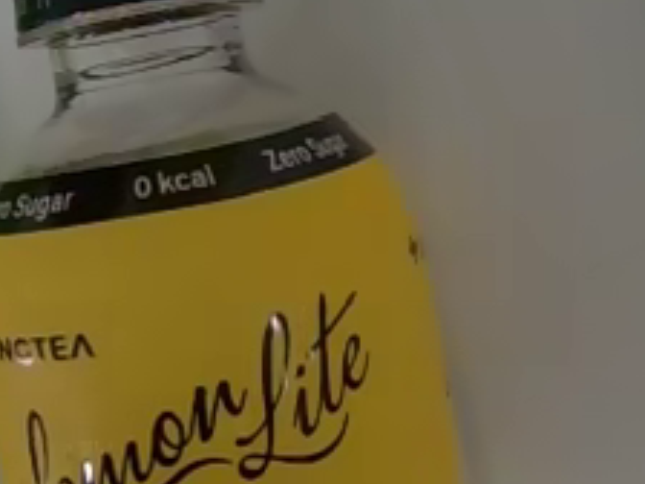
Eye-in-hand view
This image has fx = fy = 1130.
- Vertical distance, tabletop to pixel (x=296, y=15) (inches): 0.0
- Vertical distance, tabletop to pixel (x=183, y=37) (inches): 1.5
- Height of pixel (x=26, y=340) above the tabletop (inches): 2.4
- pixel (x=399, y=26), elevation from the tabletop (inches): 0.0
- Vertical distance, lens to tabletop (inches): 7.0
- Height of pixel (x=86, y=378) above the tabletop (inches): 2.5
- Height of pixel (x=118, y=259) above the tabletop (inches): 2.4
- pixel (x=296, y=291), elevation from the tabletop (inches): 2.1
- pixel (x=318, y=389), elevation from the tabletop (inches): 2.2
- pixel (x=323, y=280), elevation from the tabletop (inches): 2.0
